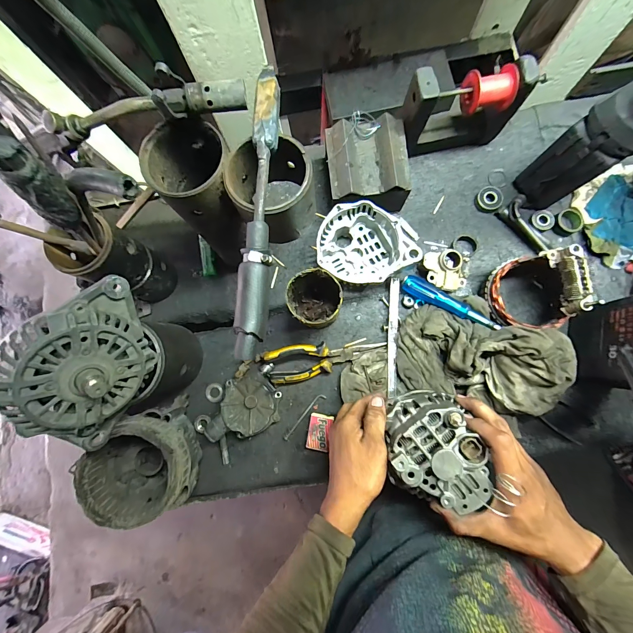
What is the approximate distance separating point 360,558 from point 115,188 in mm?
460

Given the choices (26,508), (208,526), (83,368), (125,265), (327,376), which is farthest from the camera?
(26,508)

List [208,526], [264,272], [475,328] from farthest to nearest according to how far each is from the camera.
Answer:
1. [208,526]
2. [475,328]
3. [264,272]

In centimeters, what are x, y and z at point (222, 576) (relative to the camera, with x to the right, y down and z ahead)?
(-39.3, 109.2, 126.8)

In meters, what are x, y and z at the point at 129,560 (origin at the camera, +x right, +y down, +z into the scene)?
(-0.788, 1.027, 1.273)

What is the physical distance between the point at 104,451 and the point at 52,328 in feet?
0.77

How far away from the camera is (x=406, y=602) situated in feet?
0.86

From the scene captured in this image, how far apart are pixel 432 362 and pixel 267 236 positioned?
0.33 meters

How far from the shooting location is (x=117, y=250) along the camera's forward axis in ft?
1.23

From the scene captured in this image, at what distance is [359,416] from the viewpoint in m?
0.39

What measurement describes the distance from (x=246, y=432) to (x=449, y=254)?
1.381 feet

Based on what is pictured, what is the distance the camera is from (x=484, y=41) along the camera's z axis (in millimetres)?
844

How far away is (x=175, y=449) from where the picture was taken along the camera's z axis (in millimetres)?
409

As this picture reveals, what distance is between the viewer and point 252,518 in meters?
1.27

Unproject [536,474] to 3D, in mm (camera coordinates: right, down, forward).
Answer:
(228, 164, 314)

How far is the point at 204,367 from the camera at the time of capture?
520 millimetres

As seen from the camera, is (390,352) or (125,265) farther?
(390,352)

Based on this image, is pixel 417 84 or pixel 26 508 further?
pixel 26 508

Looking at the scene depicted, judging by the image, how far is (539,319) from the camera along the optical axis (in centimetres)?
49.6

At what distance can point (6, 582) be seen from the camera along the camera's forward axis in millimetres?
1270

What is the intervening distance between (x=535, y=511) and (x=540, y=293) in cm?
34.1

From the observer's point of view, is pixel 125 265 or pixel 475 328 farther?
pixel 475 328

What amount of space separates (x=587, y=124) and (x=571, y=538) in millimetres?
483
